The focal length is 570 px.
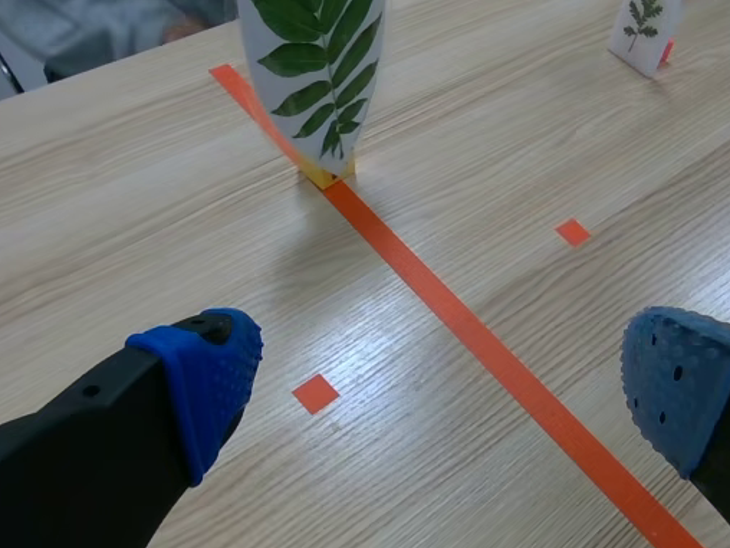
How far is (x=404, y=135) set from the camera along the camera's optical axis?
47.3 cm

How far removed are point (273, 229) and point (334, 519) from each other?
0.683 feet

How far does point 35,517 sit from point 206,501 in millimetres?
245

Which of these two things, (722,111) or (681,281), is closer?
(681,281)

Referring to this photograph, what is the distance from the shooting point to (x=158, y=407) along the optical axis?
3.62 inches

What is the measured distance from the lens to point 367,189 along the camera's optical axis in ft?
1.43

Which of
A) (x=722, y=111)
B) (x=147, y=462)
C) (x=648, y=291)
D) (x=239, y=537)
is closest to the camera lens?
(x=147, y=462)

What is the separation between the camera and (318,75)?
0.34 metres

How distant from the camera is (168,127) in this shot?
0.48m

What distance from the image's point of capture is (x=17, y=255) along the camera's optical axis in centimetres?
40.2

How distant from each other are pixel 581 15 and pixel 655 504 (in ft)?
1.64

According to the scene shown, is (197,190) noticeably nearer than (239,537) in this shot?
No

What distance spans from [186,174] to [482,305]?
0.816ft

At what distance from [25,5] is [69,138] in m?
0.33

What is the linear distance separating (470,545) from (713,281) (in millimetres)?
249

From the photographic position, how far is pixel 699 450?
0.303 feet

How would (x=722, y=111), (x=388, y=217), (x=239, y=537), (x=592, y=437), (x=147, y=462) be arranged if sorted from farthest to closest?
(x=722, y=111)
(x=388, y=217)
(x=592, y=437)
(x=239, y=537)
(x=147, y=462)

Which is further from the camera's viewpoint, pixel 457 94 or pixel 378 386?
pixel 457 94

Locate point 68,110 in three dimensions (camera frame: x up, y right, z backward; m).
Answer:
(0.138, -0.251, -0.499)

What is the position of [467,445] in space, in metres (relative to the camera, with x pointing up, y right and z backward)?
(-0.096, 0.057, -0.307)

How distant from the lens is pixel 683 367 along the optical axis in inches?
3.78

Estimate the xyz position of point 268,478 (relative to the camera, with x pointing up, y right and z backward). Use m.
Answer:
(-0.110, -0.052, -0.300)

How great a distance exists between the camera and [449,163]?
451 millimetres
